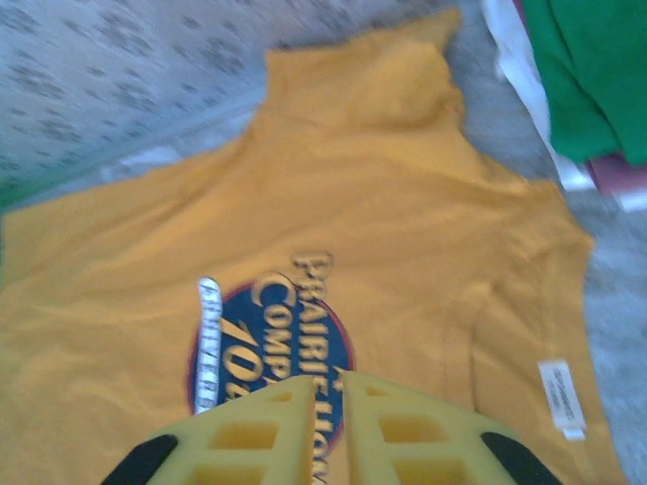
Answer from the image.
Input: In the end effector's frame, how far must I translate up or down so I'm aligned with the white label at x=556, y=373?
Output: The gripper's vertical error to the white label at x=556, y=373, expressed in its own frame, is 11.3 centimeters down.
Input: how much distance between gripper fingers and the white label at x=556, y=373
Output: The distance separating the white label at x=556, y=373 from the fingertips is 22.4 centimeters.
